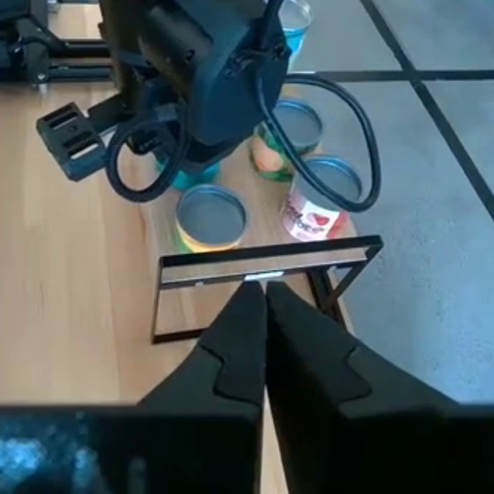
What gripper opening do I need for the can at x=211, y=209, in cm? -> Maybe 6.2 cm.
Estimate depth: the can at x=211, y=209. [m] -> Estimated at 0.420 m.
